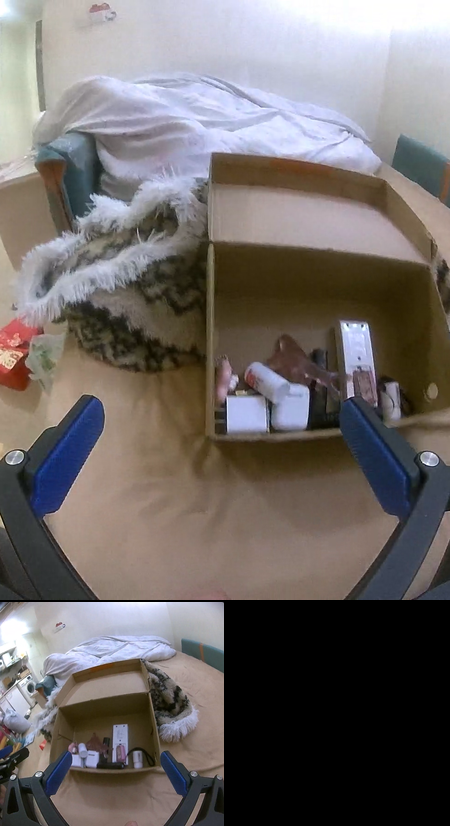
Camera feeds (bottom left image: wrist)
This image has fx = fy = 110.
Okay, the black flashlight near (x=110, y=765) versus the open cardboard box near (x=104, y=712): which one's closer to the camera? Answer: the black flashlight
Okay, the furry black-and-white blanket near (x=171, y=703) versus the small white tube near (x=138, y=758): which one's closer to the camera? Answer: the small white tube
Okay, the white remote near (x=120, y=738) versus the point at (x=124, y=777): which one's closer to the camera? Answer: the point at (x=124, y=777)
Okay, the point at (x=190, y=650) versus the white bottle near (x=83, y=750): which one's closer to the camera? Answer: the white bottle near (x=83, y=750)
Okay, the point at (x=90, y=713) versus the point at (x=152, y=722): which one's closer to the camera? Answer: the point at (x=152, y=722)
